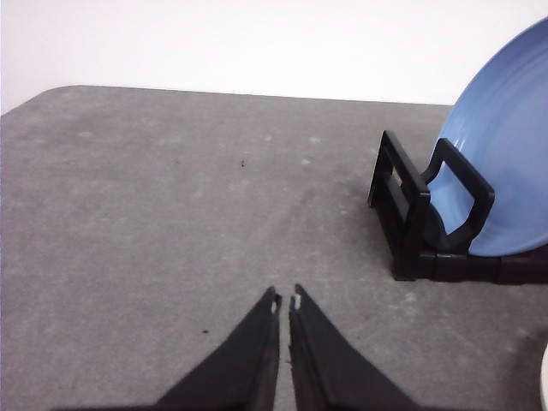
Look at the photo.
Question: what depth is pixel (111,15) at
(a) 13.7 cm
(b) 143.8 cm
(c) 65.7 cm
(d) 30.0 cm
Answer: c

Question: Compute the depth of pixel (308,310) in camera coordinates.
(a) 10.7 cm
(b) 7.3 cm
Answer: a

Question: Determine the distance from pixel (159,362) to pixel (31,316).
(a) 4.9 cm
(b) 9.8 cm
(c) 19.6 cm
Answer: b

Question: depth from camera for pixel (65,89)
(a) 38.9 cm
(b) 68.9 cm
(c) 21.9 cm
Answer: b

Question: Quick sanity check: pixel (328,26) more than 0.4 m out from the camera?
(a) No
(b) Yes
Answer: b

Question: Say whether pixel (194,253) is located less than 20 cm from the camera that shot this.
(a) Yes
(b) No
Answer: b

